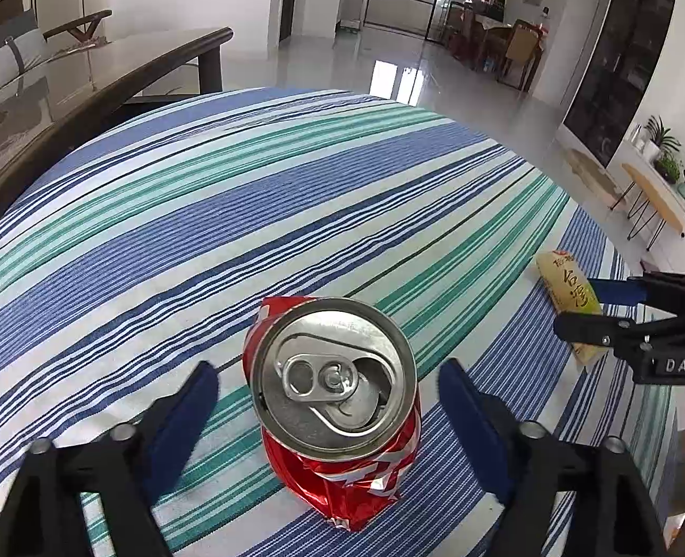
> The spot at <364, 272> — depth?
around 20 centimeters
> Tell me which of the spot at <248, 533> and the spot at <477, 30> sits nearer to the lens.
the spot at <248, 533>
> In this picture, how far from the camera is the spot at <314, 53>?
around 230 centimeters
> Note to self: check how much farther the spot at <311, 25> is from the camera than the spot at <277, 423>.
around 265 centimeters
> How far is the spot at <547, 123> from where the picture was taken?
around 234 centimeters
